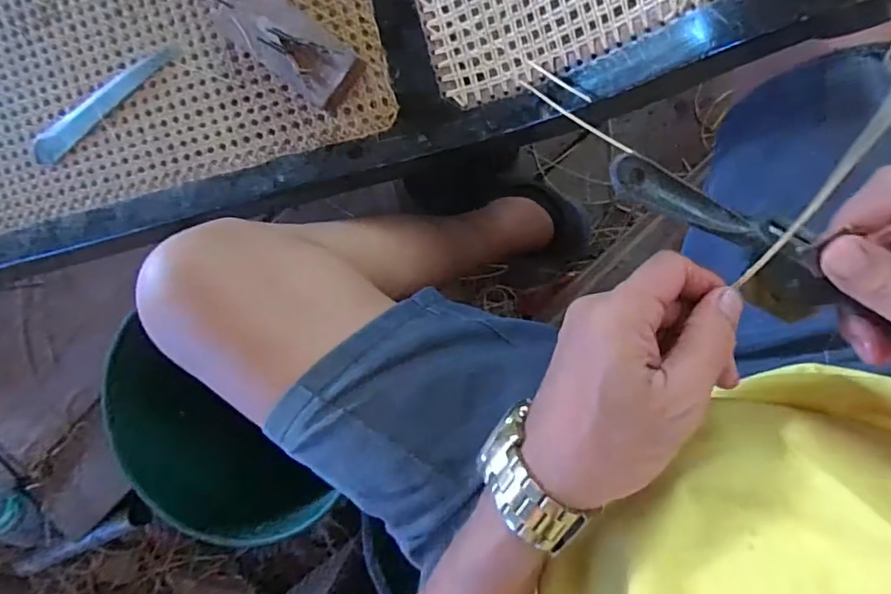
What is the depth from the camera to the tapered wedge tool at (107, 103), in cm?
52.6
